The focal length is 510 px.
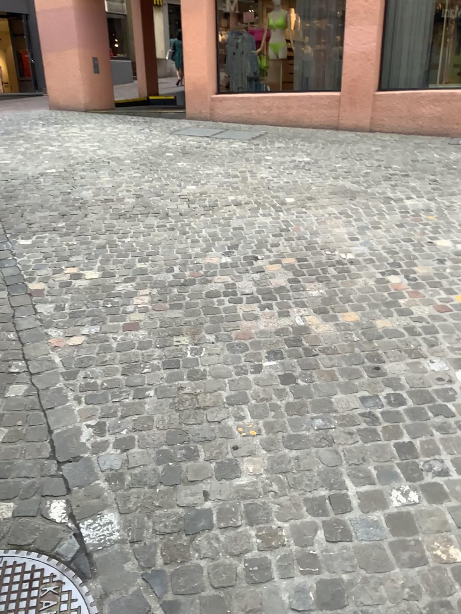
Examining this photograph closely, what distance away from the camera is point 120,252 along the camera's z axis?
12.8ft

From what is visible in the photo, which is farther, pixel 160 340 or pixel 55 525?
pixel 160 340

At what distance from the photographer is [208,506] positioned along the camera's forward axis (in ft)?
5.87

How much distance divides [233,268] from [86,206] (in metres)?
2.04

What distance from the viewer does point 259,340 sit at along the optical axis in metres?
2.73

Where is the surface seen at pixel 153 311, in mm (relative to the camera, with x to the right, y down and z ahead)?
(-455, 69, 3059)

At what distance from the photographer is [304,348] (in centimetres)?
265

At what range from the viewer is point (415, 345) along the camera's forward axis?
263cm

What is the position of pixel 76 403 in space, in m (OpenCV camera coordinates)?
(-0.69, 0.47, 2.31)

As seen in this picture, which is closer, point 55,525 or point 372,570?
point 372,570

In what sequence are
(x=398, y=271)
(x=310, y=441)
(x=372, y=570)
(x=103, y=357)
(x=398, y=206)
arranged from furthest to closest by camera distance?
(x=398, y=206) → (x=398, y=271) → (x=103, y=357) → (x=310, y=441) → (x=372, y=570)

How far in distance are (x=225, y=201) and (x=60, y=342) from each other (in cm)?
262

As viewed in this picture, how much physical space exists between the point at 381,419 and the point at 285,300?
1147mm

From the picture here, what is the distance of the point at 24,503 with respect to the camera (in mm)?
1815

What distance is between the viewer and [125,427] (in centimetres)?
217

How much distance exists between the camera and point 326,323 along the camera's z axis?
285cm

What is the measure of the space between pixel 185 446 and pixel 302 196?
345 centimetres

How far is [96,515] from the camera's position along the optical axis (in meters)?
1.77

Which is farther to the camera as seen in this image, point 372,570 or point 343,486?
point 343,486

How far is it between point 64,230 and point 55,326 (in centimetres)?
165

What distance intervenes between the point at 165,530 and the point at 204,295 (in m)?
1.72

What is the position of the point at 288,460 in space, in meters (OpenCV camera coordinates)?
(0.23, 0.62, 1.97)

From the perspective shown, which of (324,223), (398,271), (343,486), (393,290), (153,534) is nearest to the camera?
(153,534)
